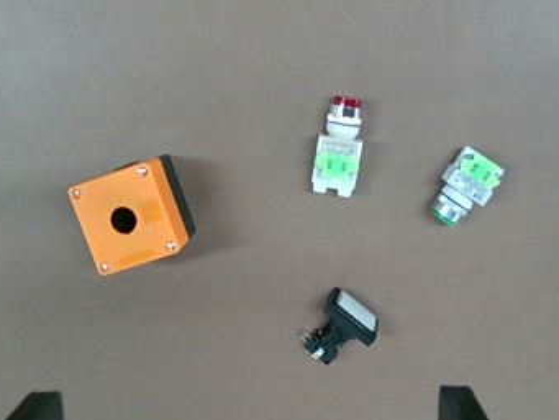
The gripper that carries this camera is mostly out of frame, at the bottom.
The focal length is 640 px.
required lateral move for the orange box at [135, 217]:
left
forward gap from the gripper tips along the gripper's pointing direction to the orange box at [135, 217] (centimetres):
35.6
